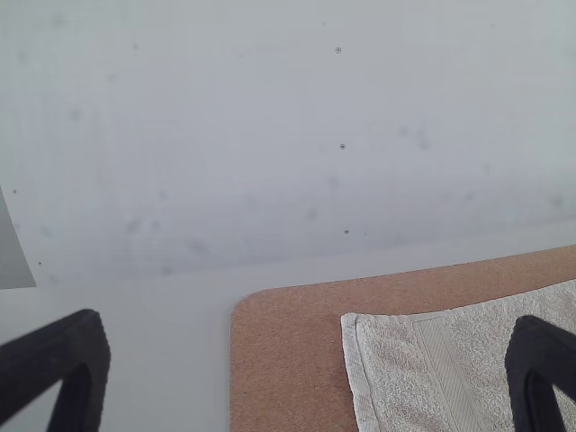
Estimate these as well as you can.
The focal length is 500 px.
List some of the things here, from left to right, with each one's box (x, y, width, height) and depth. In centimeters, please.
- brown board: [230, 246, 346, 186], 37.1 cm
- white towel: [341, 281, 235, 151], 35.6 cm

